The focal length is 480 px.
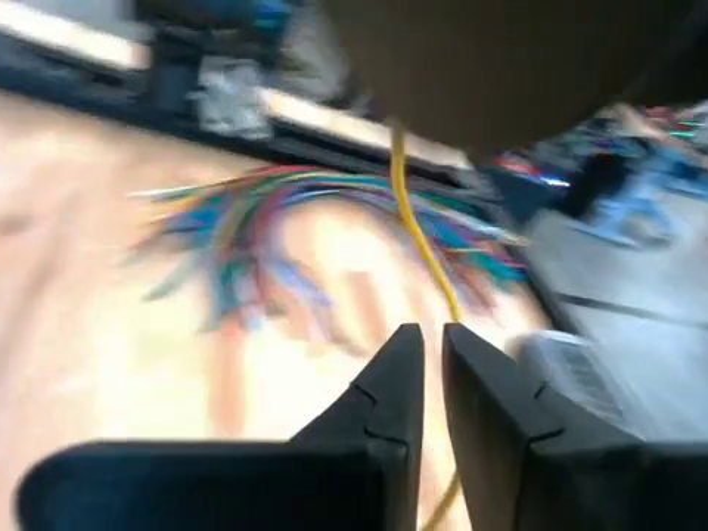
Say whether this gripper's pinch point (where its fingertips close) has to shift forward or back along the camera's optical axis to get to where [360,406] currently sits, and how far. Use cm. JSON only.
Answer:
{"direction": "back", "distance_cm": 4.3}

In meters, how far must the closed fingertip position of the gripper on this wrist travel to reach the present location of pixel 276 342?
0.213

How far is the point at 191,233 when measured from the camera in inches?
13.52

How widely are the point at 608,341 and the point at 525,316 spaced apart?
79.48 inches

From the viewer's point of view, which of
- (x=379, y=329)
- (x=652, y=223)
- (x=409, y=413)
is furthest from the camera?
(x=652, y=223)

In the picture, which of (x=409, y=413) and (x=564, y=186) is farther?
(x=564, y=186)

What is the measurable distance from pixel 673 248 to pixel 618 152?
4.237 ft

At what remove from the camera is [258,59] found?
426 millimetres

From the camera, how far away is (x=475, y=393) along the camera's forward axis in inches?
2.79

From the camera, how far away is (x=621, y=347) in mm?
2168

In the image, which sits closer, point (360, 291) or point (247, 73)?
point (360, 291)

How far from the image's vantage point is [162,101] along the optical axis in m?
0.416

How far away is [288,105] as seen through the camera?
1.889ft

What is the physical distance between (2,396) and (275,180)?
249 millimetres

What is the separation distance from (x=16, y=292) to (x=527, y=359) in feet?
1.108

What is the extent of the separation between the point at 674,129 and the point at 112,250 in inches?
129.49

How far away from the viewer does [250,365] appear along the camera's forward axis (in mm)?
288

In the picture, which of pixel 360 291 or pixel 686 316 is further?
pixel 686 316

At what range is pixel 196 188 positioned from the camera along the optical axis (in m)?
0.386

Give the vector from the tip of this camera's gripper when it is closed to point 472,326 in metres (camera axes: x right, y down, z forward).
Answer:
(0.085, 0.035, 0.298)

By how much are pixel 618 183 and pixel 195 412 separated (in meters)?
3.388

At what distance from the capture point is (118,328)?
271mm

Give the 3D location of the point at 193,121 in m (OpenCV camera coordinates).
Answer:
(-0.141, -0.127, 0.430)

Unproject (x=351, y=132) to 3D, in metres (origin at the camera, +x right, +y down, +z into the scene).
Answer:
(-0.002, -0.165, 0.589)

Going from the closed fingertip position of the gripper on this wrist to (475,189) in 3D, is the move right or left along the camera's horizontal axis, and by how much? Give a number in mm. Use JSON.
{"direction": "right", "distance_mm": 135}

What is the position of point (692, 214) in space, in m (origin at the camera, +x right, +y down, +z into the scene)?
(2.986, -0.449, 3.987)

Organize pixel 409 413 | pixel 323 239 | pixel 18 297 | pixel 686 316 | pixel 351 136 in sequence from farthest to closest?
pixel 686 316, pixel 351 136, pixel 323 239, pixel 18 297, pixel 409 413
